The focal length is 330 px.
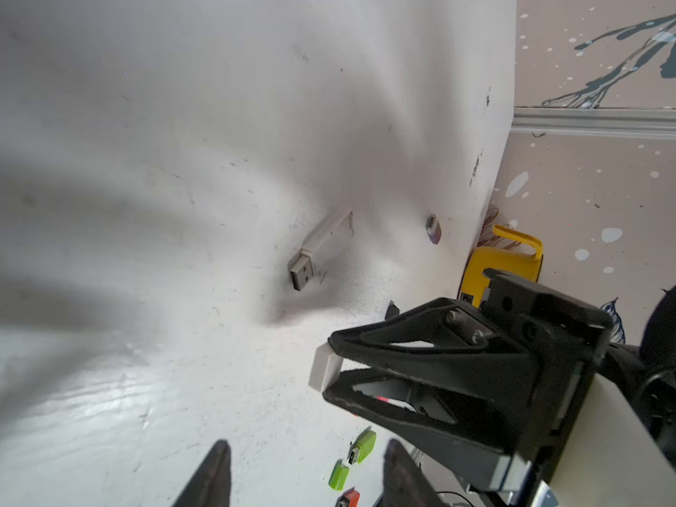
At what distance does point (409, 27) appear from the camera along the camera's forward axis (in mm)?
222

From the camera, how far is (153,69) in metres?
0.09

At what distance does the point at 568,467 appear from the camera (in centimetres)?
14.6

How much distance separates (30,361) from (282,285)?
0.10 m

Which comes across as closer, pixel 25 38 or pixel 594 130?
pixel 25 38

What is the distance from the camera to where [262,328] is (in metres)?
0.15

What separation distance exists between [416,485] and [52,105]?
11.3 cm

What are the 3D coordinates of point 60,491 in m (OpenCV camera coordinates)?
(-0.080, 0.064, 0.087)

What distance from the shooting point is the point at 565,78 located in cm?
72.2

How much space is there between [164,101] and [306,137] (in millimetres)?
71

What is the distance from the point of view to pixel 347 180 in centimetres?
19.4

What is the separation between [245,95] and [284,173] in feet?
0.11

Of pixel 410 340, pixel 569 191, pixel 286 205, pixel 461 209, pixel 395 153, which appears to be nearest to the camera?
pixel 286 205

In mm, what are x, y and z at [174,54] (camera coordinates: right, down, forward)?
(-46, -52, 91)

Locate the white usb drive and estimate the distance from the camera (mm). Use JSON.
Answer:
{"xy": [321, 247], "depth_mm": 173}

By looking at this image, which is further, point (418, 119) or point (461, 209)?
point (461, 209)

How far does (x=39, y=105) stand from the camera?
67 millimetres

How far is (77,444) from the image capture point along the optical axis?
0.290 ft
